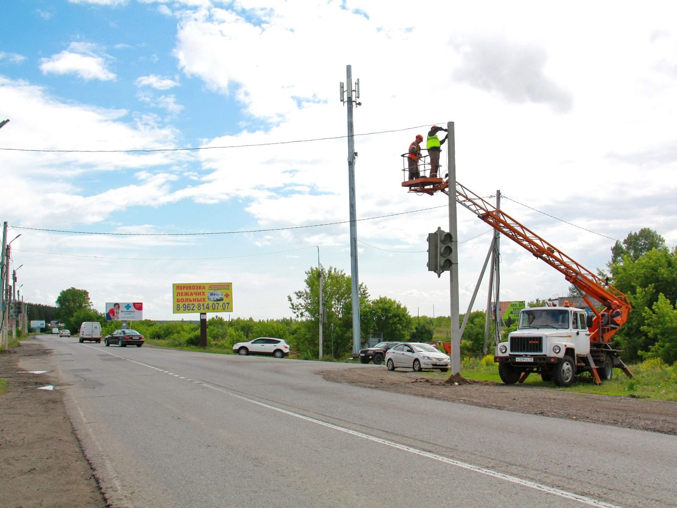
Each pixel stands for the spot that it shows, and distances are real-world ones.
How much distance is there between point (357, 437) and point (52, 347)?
174 feet

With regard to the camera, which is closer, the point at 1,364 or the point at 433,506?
the point at 433,506

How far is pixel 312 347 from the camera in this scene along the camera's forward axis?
60.8m

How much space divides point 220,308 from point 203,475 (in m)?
60.0

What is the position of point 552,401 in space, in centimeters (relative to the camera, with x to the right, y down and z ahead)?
(476, 328, 1304)

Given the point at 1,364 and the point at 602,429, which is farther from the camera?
the point at 1,364

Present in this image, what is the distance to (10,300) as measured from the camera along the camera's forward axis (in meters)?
56.7

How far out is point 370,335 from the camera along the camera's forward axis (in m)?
62.3

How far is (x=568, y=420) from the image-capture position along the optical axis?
10389 millimetres

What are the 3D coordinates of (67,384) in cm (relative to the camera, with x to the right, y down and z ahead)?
(-852, 410, 1864)

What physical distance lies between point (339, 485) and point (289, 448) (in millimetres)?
2067

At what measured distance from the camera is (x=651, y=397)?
1410cm

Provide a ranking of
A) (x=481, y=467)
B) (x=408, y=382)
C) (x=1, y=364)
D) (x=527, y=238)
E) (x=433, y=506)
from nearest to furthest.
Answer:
(x=433, y=506) < (x=481, y=467) < (x=408, y=382) < (x=527, y=238) < (x=1, y=364)

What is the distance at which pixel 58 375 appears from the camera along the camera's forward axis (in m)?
22.3

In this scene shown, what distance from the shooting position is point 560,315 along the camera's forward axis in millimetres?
18158

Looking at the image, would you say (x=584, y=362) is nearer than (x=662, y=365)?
Yes

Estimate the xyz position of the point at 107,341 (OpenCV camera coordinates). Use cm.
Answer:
(-2235, 846, 5733)

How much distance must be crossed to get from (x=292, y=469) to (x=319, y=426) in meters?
2.90

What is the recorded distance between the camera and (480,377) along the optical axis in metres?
21.6

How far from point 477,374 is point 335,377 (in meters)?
6.17

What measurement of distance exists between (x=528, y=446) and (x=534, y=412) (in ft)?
12.2

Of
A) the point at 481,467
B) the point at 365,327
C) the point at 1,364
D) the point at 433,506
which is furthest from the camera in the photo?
the point at 365,327

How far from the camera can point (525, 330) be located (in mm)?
18113
